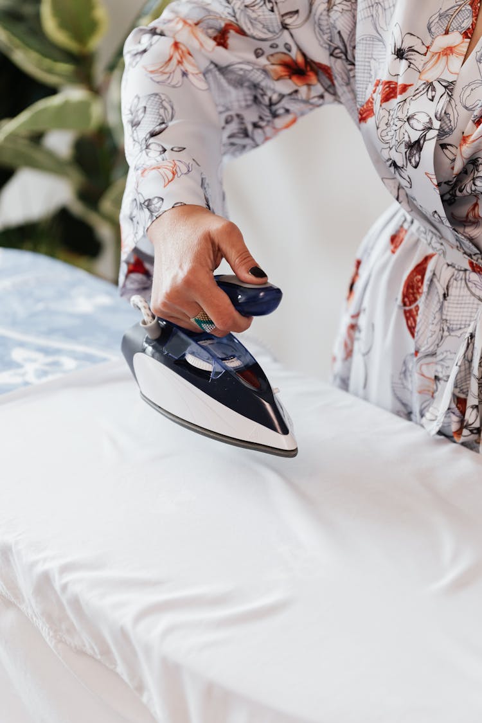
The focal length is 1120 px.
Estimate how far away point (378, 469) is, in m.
1.181
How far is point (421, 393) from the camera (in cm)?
130.8
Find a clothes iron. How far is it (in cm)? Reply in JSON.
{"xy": [211, 375], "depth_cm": 119.2}
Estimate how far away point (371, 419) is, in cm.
129.2
